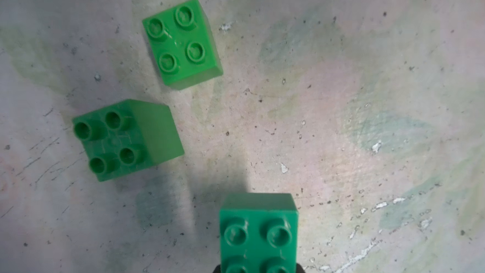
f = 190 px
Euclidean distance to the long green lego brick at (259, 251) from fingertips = 0.029 m
